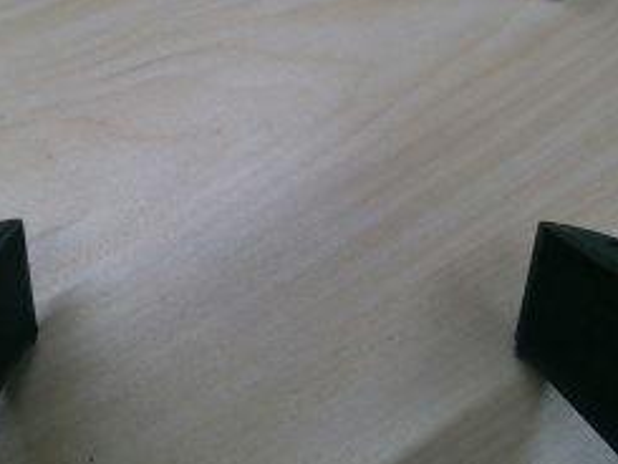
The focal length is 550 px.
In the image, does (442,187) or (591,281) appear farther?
(442,187)

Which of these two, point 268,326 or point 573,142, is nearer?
point 268,326

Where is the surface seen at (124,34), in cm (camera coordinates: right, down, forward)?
(-4.5, -4.9, 12.8)

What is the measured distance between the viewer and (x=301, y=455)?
3.73 inches

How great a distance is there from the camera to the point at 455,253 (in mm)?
115

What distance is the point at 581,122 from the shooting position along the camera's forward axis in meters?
0.132

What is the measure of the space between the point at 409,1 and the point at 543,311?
8.9 centimetres

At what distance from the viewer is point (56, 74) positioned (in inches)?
4.75

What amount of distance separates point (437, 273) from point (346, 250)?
1.8cm

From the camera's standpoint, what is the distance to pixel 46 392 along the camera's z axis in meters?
0.092

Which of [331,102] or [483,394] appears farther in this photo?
[331,102]

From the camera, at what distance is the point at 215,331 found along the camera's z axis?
3.98 inches

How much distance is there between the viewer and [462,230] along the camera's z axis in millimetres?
117

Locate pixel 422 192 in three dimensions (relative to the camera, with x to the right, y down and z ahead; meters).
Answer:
(0.023, -0.008, 0.119)

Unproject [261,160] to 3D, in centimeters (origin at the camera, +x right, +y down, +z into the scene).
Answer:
(-1.1, -1.6, 11.8)

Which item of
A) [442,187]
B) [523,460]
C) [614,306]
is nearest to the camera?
[614,306]

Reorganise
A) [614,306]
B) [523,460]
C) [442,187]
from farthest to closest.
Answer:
[442,187]
[523,460]
[614,306]

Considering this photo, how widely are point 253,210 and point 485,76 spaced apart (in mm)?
65

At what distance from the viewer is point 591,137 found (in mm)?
131

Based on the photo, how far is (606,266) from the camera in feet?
0.249

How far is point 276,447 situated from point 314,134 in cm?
6.5

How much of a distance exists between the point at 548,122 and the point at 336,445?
8.6 centimetres

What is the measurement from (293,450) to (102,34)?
4.09 inches
